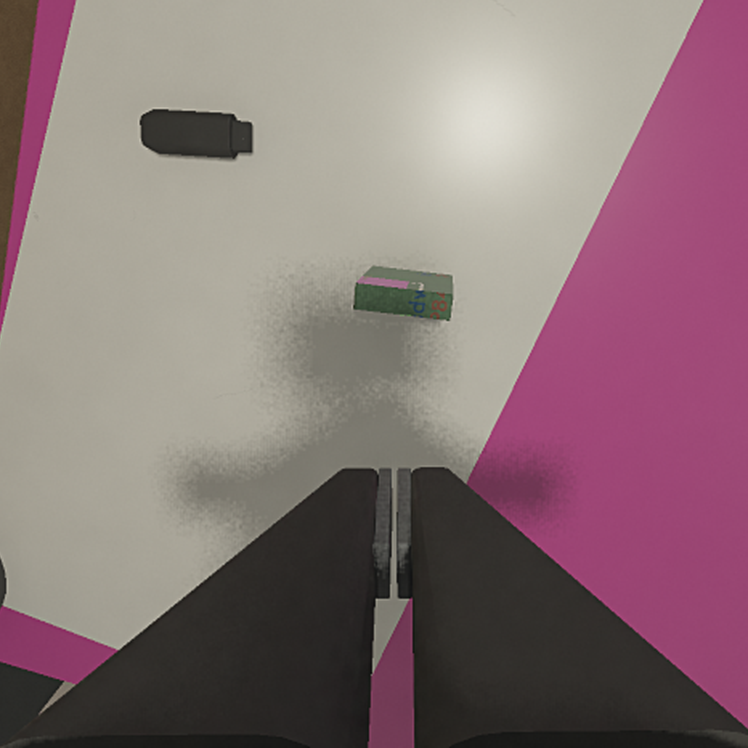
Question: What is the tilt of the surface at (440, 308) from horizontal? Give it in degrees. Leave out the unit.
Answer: 1

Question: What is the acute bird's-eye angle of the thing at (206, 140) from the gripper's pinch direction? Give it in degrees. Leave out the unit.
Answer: 4

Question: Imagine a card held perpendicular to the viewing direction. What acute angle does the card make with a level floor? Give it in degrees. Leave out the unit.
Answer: 18

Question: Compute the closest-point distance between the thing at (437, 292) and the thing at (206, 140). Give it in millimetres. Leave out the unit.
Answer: 76

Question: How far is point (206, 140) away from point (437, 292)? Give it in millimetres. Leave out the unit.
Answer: 129

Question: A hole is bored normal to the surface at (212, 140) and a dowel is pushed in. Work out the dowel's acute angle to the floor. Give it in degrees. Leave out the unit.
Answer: 87

